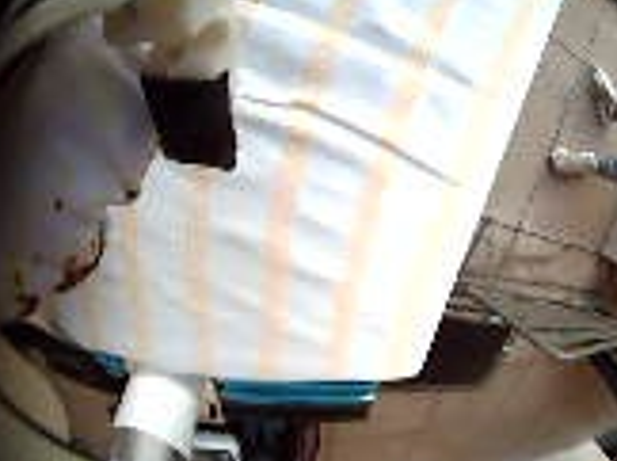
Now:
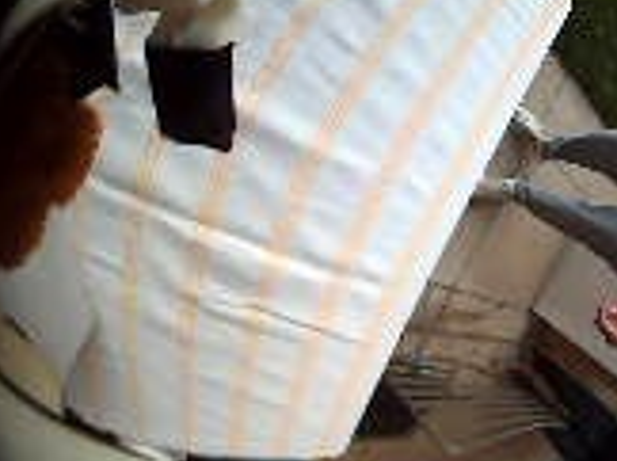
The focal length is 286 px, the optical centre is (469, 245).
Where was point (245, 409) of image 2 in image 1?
[282, 293]
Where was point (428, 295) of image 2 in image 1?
[493, 235]
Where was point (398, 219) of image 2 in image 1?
[487, 7]
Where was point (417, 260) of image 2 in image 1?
[513, 66]
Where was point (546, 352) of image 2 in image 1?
out of view
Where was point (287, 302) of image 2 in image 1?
[349, 101]
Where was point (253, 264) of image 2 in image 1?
[307, 44]
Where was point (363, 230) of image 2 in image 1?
[448, 13]
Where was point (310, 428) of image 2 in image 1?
[375, 328]
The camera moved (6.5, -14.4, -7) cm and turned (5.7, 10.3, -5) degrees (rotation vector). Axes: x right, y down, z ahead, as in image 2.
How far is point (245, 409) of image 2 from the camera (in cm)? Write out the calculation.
Match in image 1: (282, 293)
Lens distortion: too large to triangulate
Estimated depth ~ 24.2 cm
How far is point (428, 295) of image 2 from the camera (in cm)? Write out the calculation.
Match in image 1: (493, 235)
Lens distortion: small
Corrected for the turn = (493, 235) rotated by (-5.7, -10.3, 5) degrees = (441, 263)
Parallax in y = 263 - 295 = -32 px
Pixels from centre = 263 - 245 = 18 px
Depth = (focal length * move down - pixels from centre * move ahead) / parallax = (286 * (-14.4) - 18 * (-7)) / (-32) = (-4118.4 - (-126)) / (-32) = -3992.4 / (-32) = 124.8 cm
